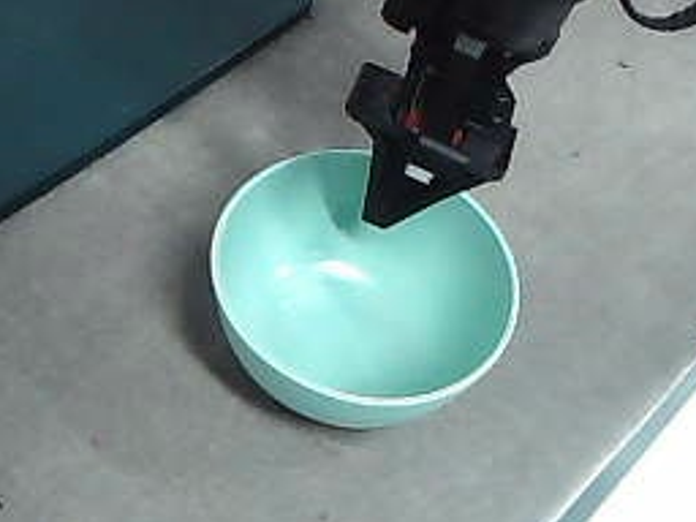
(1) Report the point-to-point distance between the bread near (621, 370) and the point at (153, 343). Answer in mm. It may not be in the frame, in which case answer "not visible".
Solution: not visible
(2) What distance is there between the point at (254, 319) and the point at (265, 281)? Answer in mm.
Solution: 18 mm
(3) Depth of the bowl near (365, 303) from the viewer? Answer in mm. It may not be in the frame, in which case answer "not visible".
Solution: 518 mm
